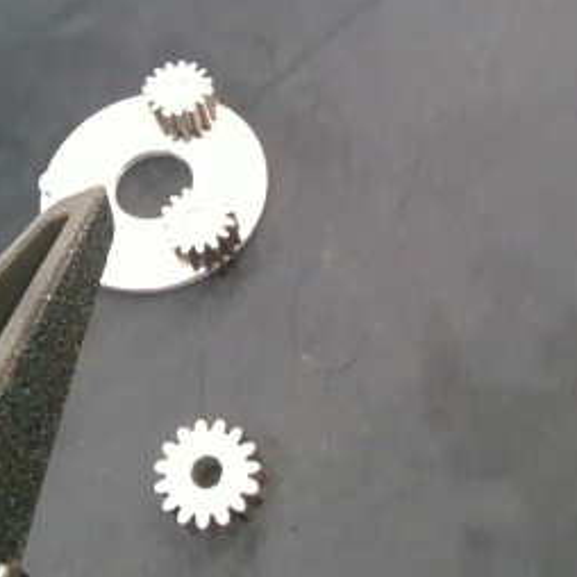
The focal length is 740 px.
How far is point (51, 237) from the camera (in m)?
0.110
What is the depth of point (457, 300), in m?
0.414
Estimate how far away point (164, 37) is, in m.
0.517
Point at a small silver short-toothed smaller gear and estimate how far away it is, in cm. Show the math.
Location: (180, 85)
Edge pixels: (166, 64), (202, 136)
Size in the image = √((202 − 166)² + (136 − 64)²) = 80 px
Actual size ≈ 4.9 cm
Distance = focal length × actual size ÷ size in the image = 740 × 4.9 ÷ 80 = 45.3 cm
